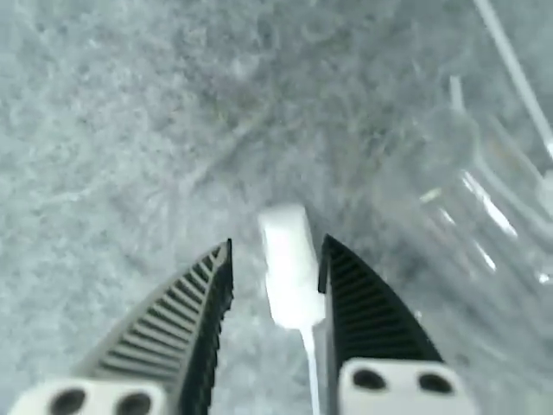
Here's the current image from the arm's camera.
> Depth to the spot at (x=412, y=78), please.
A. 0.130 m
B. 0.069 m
A
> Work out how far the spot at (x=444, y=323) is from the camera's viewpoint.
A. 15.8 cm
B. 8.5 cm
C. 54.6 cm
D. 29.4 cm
A
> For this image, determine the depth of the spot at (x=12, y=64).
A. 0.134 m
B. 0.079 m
A
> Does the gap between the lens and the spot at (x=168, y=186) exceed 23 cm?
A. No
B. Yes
A
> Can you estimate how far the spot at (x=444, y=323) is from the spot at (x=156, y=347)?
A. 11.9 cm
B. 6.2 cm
A
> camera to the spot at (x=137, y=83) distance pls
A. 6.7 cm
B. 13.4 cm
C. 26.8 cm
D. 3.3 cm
B
